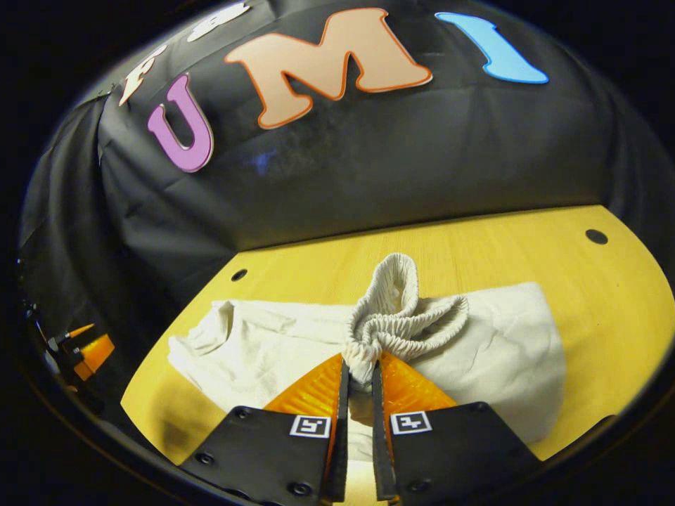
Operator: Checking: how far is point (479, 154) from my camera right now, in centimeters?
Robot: Roughly 36.9 cm
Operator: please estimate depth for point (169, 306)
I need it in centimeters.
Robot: Roughly 79.4 cm
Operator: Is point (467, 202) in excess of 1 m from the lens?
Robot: No
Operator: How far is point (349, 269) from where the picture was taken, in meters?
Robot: Roughly 0.469 m
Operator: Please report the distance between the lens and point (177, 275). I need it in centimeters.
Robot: Roughly 80.7 cm
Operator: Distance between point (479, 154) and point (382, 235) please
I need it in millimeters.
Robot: Roughly 323 mm
